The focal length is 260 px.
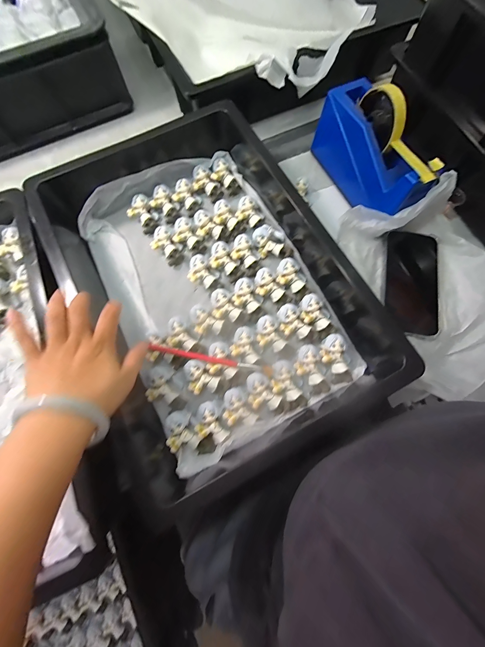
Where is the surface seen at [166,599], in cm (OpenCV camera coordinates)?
(-18.2, 65.9, 61.3)

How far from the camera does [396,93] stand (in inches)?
12.53

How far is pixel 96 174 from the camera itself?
1.439ft

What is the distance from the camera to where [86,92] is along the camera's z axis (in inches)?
16.82

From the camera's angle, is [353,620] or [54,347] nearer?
[353,620]

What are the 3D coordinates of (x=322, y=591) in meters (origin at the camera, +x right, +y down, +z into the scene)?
(0.043, 0.144, 0.138)

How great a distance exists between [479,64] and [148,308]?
0.52m

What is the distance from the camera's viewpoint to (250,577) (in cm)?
29.3

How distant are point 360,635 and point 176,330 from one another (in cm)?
29.6

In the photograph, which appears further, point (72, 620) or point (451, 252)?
point (72, 620)

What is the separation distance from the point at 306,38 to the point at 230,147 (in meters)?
0.31

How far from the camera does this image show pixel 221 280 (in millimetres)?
386

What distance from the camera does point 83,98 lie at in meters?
0.43

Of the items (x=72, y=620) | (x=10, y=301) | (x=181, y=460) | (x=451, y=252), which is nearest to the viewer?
(x=181, y=460)

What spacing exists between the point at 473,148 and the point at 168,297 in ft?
1.55

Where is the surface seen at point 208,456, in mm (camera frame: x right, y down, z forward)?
(-40, 158, 304)

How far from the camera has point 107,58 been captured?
15.94 inches

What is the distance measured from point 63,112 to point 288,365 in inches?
21.95

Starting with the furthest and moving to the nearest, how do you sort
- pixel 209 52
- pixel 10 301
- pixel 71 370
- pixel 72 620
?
1. pixel 72 620
2. pixel 209 52
3. pixel 10 301
4. pixel 71 370

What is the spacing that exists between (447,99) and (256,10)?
16.05 inches

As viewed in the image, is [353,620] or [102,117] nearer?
[353,620]

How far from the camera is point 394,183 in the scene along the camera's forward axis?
0.34 meters

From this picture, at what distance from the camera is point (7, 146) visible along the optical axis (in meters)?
0.44
